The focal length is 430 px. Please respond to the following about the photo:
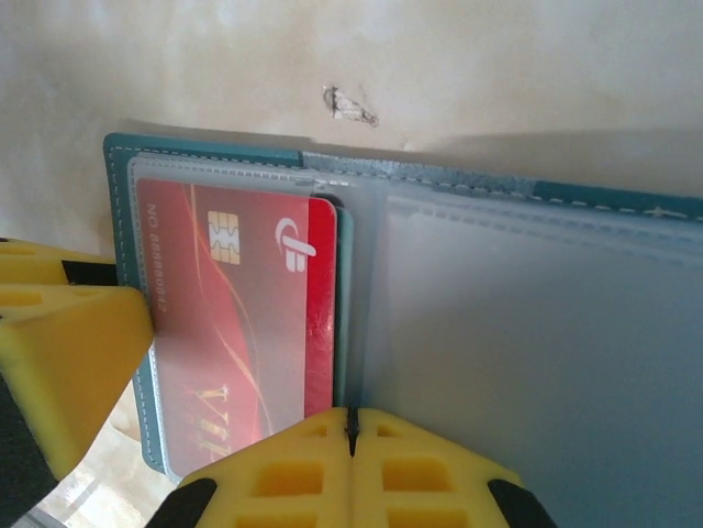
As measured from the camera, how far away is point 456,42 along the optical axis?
2.72 inches

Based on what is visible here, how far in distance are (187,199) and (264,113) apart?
0.084ft

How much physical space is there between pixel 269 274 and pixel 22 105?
0.105 m

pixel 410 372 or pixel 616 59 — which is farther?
pixel 410 372

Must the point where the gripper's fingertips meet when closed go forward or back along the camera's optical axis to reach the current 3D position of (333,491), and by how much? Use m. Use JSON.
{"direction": "back", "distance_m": 0.033}

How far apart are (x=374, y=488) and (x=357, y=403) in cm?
3.2

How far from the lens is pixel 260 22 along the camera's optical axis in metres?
0.084

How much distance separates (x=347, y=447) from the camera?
7.3 centimetres

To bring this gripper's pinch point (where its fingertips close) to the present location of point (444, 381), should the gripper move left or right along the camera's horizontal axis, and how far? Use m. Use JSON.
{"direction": "right", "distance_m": 0.017}

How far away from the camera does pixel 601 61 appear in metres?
0.061

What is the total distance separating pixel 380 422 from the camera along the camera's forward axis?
0.082m

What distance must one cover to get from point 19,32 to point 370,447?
0.145 m

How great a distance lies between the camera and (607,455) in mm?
70

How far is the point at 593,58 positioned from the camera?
0.061m

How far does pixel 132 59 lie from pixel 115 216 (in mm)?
38

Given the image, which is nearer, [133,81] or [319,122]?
[319,122]

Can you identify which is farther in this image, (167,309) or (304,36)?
(167,309)

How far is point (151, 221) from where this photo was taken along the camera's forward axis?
10.3 cm

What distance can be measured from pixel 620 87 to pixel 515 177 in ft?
0.060

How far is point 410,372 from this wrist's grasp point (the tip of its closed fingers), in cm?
2.1

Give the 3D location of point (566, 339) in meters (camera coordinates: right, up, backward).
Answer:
(0.034, -0.011, -0.068)

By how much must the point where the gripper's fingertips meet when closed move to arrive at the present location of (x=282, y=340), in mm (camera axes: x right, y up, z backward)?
(-16, 20, 0)

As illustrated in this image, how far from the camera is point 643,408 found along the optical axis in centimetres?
6.6

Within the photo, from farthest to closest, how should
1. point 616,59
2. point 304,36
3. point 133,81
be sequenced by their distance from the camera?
1. point 133,81
2. point 304,36
3. point 616,59

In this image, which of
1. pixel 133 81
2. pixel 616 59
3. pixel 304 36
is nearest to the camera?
pixel 616 59

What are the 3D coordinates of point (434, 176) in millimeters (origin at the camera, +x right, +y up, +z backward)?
(14, 16, -75)

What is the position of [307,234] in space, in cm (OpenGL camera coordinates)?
(-0.9, 0.7, -8.4)
